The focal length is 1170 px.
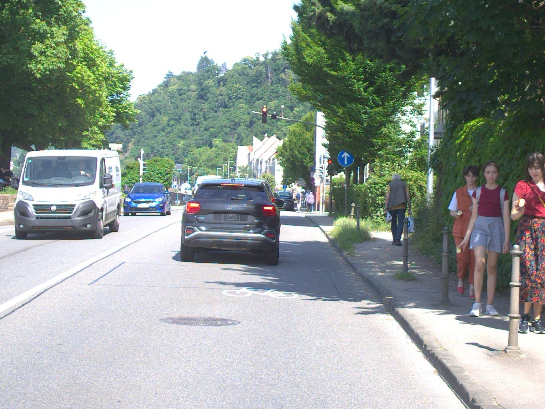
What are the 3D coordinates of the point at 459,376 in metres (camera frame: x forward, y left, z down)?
(8.89, -1.42, 1.30)

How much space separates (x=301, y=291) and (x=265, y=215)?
478 centimetres

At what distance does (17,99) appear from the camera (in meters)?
62.0

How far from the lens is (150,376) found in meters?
8.66

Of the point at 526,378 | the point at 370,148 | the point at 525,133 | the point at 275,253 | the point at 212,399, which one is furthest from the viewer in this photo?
the point at 370,148

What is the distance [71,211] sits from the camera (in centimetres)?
2736

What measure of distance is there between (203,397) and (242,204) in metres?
12.2

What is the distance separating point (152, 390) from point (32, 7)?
41.3 metres

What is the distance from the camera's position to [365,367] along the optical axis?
9.46 meters

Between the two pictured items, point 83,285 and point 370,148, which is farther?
point 370,148

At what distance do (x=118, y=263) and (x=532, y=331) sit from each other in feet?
31.3

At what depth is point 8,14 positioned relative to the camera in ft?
155

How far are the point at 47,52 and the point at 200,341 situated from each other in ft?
126

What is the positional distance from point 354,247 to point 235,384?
16268mm

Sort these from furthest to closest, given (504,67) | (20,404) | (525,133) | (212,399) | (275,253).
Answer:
(275,253) → (525,133) → (504,67) → (212,399) → (20,404)

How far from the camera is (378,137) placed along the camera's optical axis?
37550 mm

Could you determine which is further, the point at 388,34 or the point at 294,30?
the point at 294,30

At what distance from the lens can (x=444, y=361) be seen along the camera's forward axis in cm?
982

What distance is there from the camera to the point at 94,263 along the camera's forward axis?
62.5ft

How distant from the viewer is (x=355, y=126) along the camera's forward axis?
37571 mm

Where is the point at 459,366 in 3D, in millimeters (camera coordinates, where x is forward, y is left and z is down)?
(9126, -1455, 1256)

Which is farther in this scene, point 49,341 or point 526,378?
point 49,341

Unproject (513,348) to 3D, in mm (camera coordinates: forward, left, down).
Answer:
(9875, -2026, 1207)
